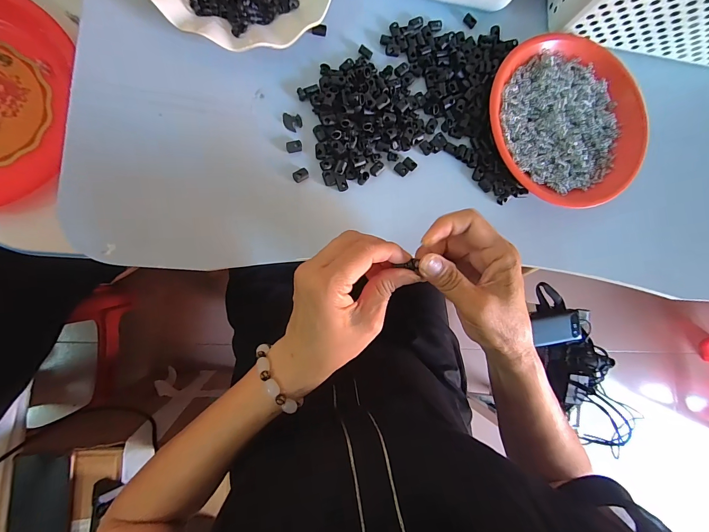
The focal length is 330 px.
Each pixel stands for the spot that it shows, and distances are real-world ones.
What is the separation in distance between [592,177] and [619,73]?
12.4 cm

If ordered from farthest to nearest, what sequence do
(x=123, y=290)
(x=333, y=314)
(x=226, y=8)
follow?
(x=123, y=290), (x=226, y=8), (x=333, y=314)

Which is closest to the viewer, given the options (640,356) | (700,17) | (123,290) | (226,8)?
(226,8)

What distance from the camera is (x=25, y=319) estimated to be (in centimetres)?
48.9

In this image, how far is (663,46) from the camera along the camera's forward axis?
39.0 cm

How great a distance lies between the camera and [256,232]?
12.69 inches

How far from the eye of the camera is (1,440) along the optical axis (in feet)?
1.569

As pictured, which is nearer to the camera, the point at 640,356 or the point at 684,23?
the point at 684,23

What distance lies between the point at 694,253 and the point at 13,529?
1.080 metres

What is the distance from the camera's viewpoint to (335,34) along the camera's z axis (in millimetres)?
344

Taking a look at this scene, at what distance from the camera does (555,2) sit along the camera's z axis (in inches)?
14.88

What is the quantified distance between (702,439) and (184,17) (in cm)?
190.7

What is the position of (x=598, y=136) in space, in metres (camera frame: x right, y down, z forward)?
(0.285, -0.151, 0.384)

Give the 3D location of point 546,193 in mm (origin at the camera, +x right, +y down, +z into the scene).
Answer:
(213, -80, 365)

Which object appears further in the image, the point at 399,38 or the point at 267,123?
the point at 399,38

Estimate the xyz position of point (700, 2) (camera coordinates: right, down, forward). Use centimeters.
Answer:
(34.5, -26.3, 32.8)

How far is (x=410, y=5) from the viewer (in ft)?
1.188

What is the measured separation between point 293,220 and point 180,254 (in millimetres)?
108

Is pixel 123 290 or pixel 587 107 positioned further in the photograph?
pixel 123 290

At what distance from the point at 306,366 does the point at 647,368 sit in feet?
5.092

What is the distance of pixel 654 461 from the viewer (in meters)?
1.377

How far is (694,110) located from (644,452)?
5.031ft

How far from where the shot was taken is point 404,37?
0.357 meters
